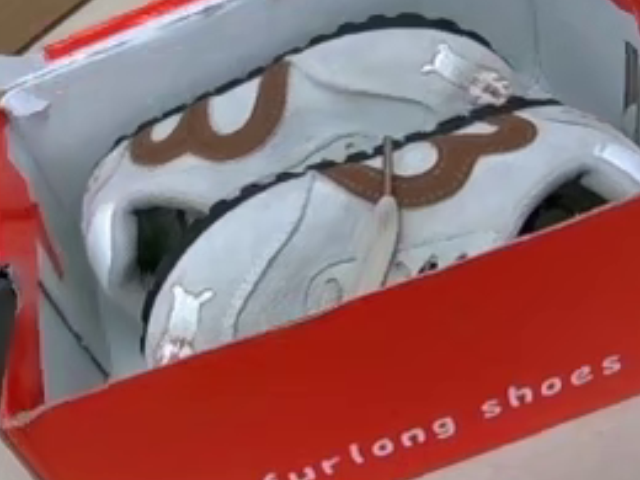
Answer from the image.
Guess how far the spot at (471,340) is from the lens. I need it in centimetres. Answer in a sentence. In this image, the depth of the spot at (471,340) is roughly 23.3 centimetres.
In this picture, how far from the camera is the spot at (422,82)? I need it in centimetres. Answer in a sentence. Looking through the camera, the spot at (422,82) is about 29.4 centimetres away.
Which is at less depth: the spot at (464,153) or the spot at (262,343)? Answer in a sentence. Of the spot at (464,153) and the spot at (262,343), the shallower in depth is the spot at (262,343).
The spot at (353,40) is it farther from camera than the spot at (407,249)? yes
